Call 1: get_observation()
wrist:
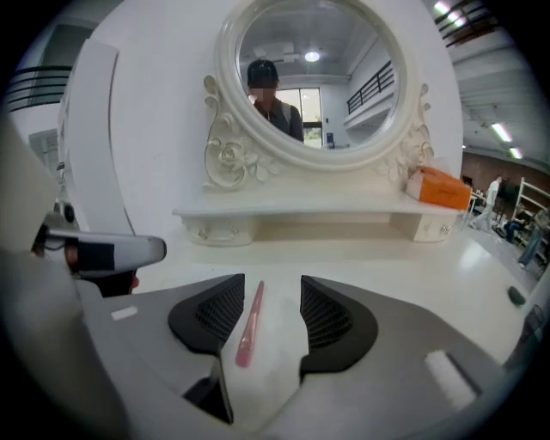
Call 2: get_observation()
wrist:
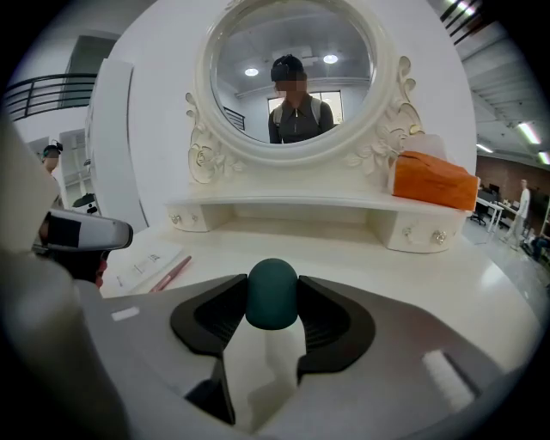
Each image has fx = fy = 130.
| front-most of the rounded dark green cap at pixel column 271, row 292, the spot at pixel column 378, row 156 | rounded dark green cap at pixel column 271, row 292 |
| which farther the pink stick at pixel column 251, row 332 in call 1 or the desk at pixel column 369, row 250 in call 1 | desk |
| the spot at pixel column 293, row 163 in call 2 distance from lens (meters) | 0.28 |
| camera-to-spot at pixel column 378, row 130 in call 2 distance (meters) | 0.20 |
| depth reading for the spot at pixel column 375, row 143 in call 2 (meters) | 0.21 |
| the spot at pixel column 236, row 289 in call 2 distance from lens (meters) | 0.08 |
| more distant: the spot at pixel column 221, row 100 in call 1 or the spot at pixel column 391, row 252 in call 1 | spot at pixel column 221, row 100 in call 1 |
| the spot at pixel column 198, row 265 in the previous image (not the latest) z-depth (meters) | 0.23 |
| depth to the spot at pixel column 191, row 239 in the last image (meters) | 0.28 |
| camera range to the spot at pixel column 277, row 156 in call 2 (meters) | 0.28 |
